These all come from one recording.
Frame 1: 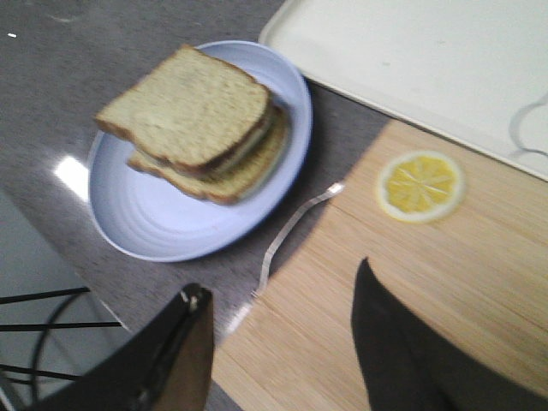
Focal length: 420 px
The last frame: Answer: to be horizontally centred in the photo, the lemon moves left.
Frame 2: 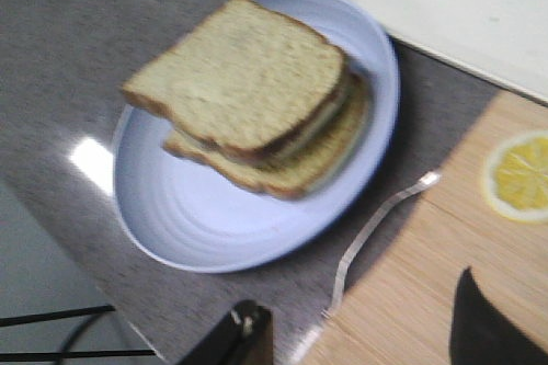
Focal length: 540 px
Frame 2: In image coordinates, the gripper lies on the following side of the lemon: left.
